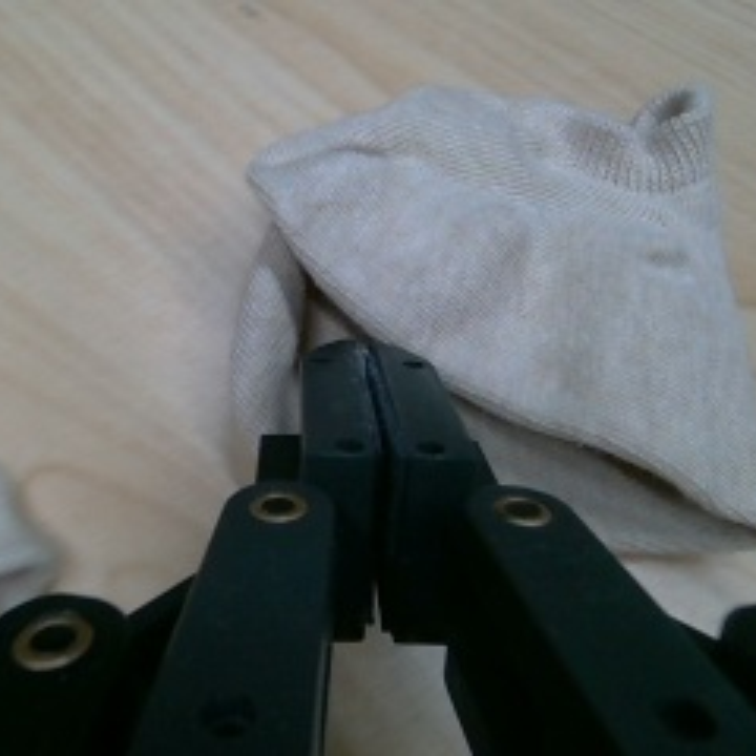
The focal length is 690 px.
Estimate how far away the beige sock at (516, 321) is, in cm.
11.4
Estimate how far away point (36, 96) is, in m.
0.15
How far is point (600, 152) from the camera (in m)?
0.13
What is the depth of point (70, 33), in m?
0.16
